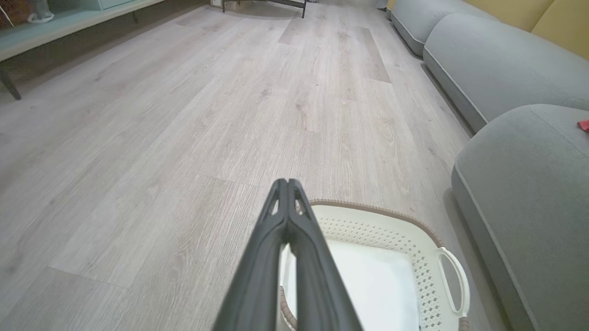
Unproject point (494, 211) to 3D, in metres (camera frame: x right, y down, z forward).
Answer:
(0.458, 0.122, 0.489)

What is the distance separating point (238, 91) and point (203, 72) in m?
0.251

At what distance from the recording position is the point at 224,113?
878mm

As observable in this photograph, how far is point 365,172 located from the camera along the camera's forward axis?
0.748 m

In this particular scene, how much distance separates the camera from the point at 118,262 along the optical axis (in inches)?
18.15

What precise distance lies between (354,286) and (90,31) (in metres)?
1.928

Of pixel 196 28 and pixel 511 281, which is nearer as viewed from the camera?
pixel 511 281

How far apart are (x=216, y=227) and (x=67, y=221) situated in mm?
350

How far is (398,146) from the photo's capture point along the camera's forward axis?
2.875 feet

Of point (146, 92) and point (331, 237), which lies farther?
point (146, 92)

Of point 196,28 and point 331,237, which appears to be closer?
point 331,237

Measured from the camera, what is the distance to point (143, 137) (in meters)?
0.736

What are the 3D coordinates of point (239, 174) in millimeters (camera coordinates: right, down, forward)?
(-157, 51, 673)

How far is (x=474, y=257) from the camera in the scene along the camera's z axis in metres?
0.570

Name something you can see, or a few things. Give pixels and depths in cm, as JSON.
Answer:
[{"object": "basket", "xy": [382, 230], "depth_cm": 46.9}]

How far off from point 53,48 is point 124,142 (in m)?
0.994

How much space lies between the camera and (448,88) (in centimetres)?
118.5

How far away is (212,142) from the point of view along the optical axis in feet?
2.478
